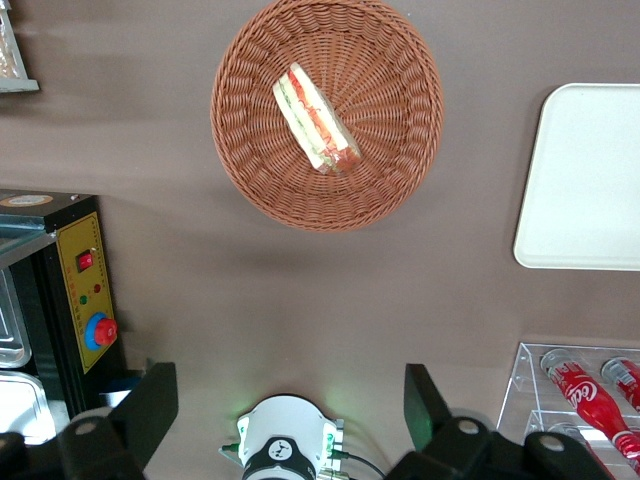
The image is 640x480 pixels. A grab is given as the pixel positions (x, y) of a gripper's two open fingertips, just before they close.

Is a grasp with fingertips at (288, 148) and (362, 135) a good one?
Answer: Yes

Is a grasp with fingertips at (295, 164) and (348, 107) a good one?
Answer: Yes

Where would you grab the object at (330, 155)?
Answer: [[291, 151], [339, 101]]

